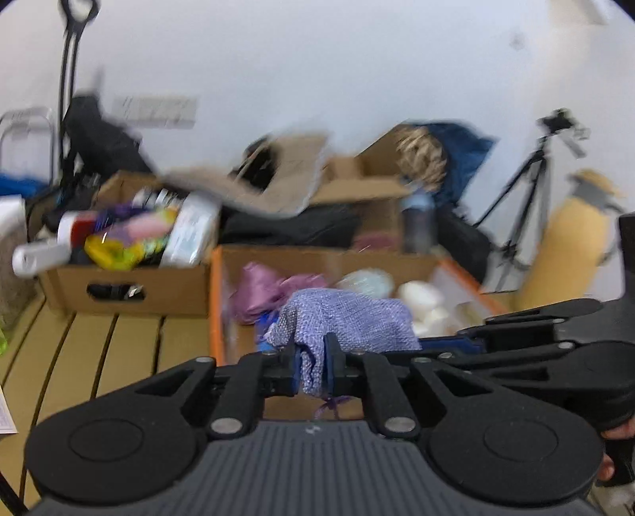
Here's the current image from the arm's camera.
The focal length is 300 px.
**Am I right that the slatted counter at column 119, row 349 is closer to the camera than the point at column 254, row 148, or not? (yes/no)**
yes

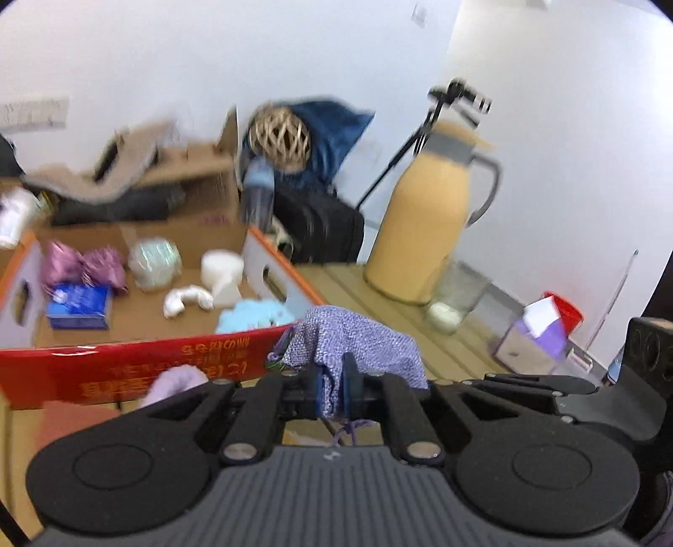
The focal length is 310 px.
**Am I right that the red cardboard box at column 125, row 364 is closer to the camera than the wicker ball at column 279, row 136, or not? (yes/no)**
yes

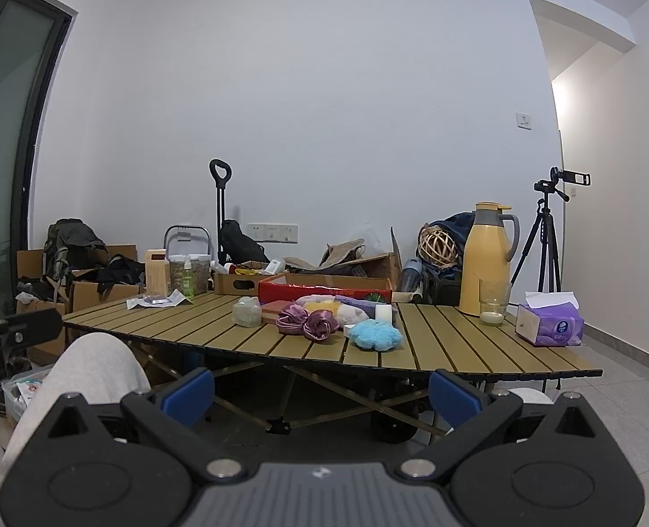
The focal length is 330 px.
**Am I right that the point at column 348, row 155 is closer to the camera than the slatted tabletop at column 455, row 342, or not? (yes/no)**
no

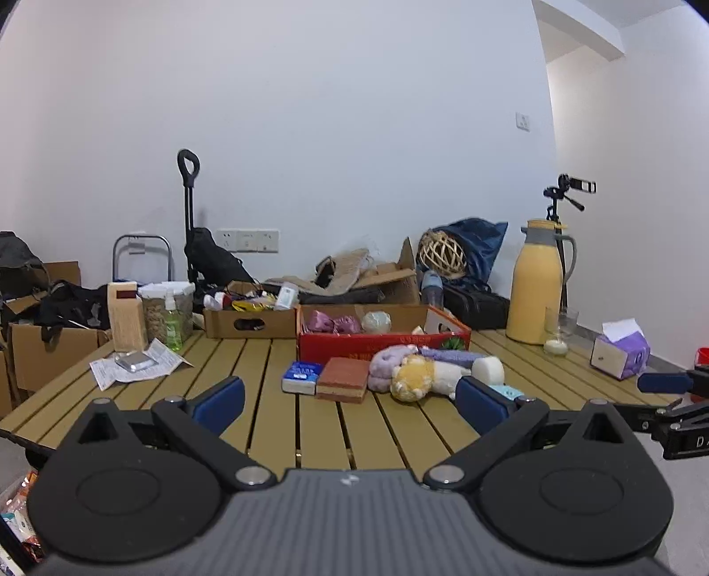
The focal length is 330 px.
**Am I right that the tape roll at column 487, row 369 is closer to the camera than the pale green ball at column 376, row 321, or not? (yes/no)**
yes

